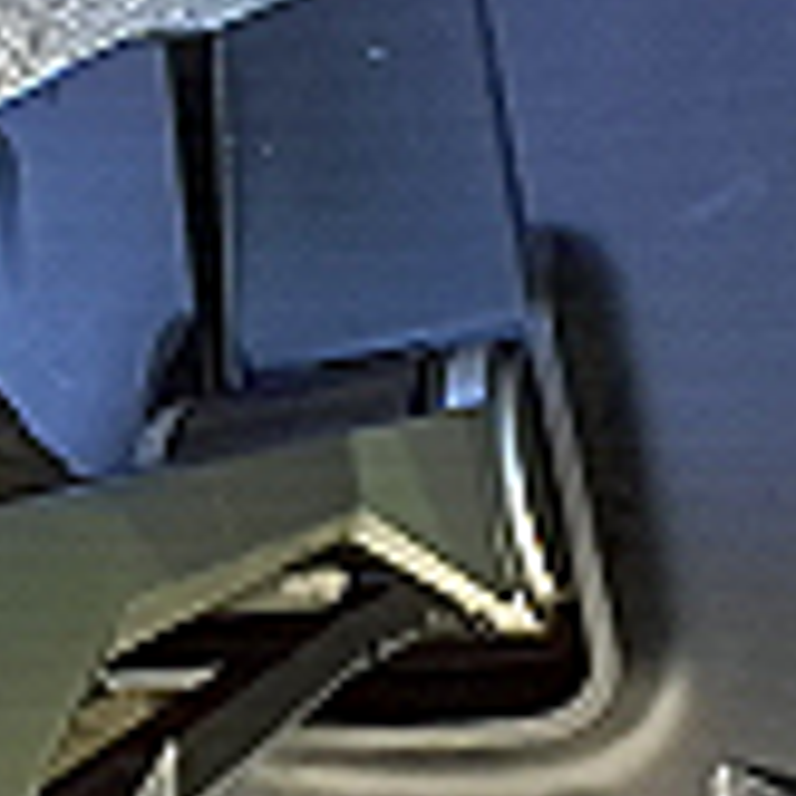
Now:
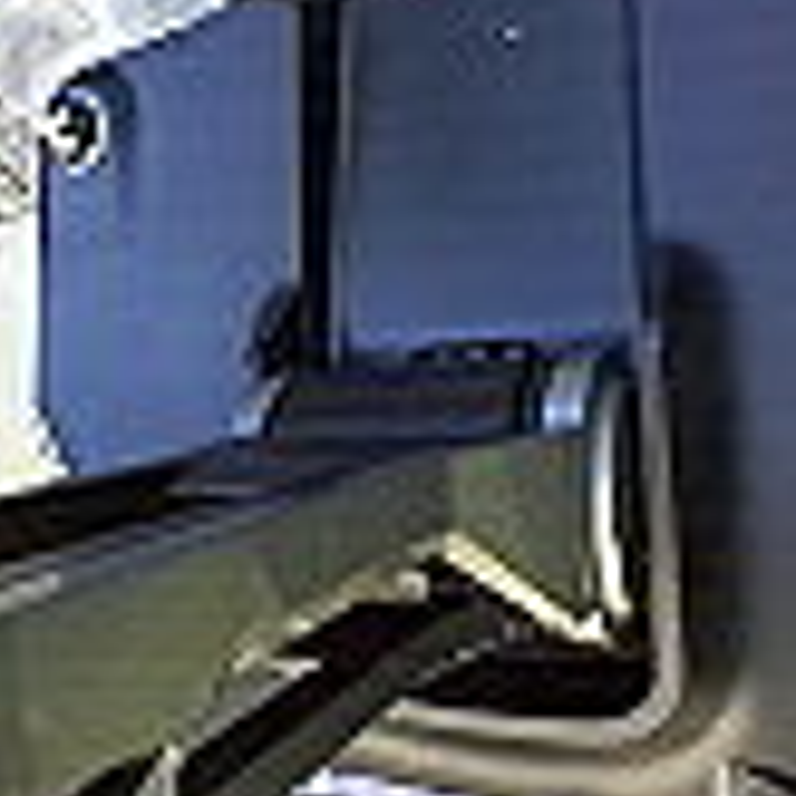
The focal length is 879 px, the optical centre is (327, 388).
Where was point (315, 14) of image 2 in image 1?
[185, 52]
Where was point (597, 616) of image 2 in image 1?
[521, 597]
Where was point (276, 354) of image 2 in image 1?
[172, 383]
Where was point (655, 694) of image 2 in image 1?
[593, 677]
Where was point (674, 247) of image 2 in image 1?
[553, 233]
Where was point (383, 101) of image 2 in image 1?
[262, 131]
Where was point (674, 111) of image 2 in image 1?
[537, 106]
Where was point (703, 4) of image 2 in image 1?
[552, 4]
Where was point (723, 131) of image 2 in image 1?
[585, 119]
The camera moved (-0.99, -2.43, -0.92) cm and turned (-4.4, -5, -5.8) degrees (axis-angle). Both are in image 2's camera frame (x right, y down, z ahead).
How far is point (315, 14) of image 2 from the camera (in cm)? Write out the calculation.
In image 1: (185, 52)
Lens distortion: small
Without the rotation = (185, 52) rotated by (4.4, 5, 5.8) degrees = (298, -34)
Parallax in y = -34 - 14 = -48 px
Pixels from centre = -34 - 388 = -422 px
Depth = (focal length * move down - pixels from centre * move ahead) / parallax = (879 * (-2.43) - (-422) * (-0.92)) / (-48) = (-2135.97 - 388.24) / (-48) = -2524.21 / (-48) = 52.6 cm
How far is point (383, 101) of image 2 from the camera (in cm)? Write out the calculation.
In image 1: (262, 131)
Lens distortion: small
Without the rotation = (262, 131) rotated by (4.4, 5, 5.8) degrees = (368, 55)
Parallax in y = 55 - 101 = -46 px
Pixels from centre = 55 - 388 = -333 px
Depth = (focal length * move down - pixels from centre * move ahead) / parallax = (879 * (-2.43) - (-333) * (-0.92)) / (-46) = (-2135.97 - 306.36) / (-46) = -2442.33 / (-46) = 53.1 cm
